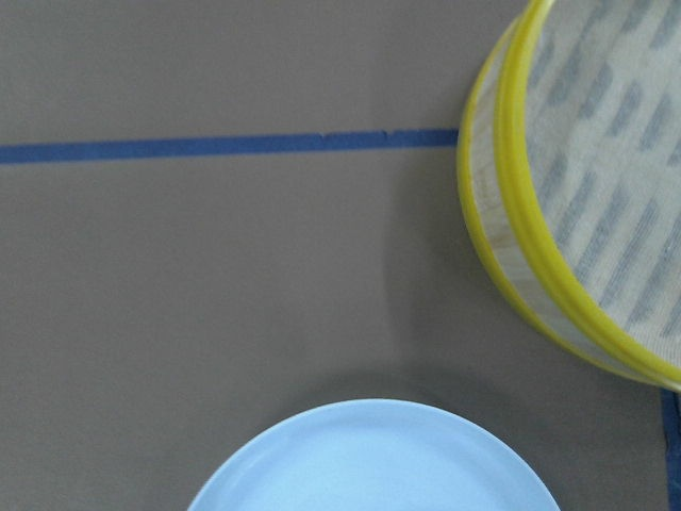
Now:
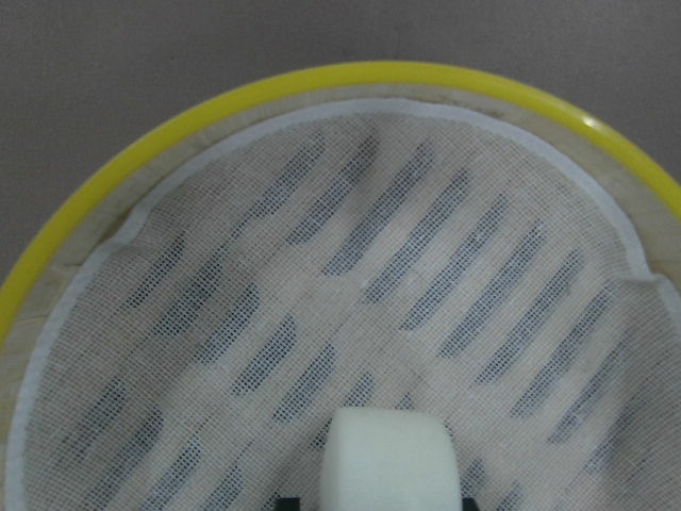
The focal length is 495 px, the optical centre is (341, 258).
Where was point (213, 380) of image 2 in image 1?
[596, 124]
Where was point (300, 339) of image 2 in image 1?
[646, 88]
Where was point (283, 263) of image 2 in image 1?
[625, 39]
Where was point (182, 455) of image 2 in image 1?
[587, 177]
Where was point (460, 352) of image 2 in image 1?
out of view
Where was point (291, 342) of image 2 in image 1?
[641, 91]
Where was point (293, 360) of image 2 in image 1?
[645, 103]
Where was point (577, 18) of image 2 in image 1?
out of view
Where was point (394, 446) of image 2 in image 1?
out of view
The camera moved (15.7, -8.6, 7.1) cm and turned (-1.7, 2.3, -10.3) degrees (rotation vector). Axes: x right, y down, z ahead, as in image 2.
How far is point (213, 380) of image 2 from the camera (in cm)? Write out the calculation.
Match in image 1: (596, 124)
Lens distortion: small
Without the rotation = (596, 124) rotated by (1.7, -2.3, 10.3) degrees = (594, 157)
Parallax in x = 594 - 213 = 381 px
Pixels from centre = 594 - 341 = 253 px
Depth = (focal length * move right - pixels from centre * move ahead) / parallax = (495 * 15.7 - 253 * 7.1) / 381 = (7771.5 - 1796.3) / 381 = 5975.2 / 381 = 15.7 cm
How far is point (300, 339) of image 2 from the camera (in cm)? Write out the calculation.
Match in image 1: (646, 88)
Lens distortion: small
Without the rotation = (646, 88) rotated by (1.7, -2.3, 10.3) degrees = (648, 131)
Parallax in x = 648 - 300 = 348 px
Pixels from centre = 648 - 341 = 307 px
Depth = (focal length * move right - pixels from centre * move ahead) / parallax = (495 * 15.7 - 307 * 7.1) / 348 = (7771.5 - 2179.7) / 348 = 5591.8 / 348 = 16.1 cm
